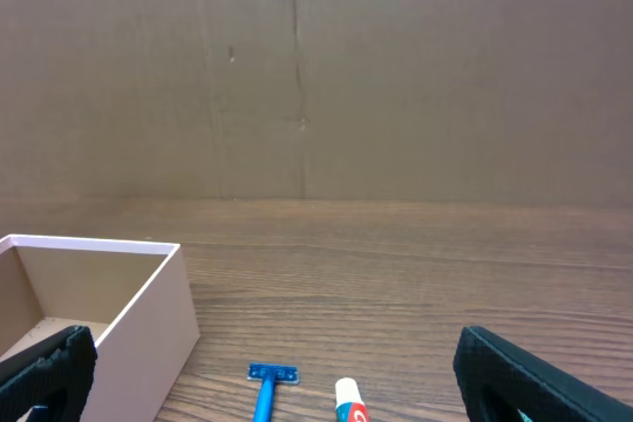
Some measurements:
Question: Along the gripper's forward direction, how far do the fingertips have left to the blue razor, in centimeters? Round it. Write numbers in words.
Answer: Fifteen centimetres.

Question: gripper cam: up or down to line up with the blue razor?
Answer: Down.

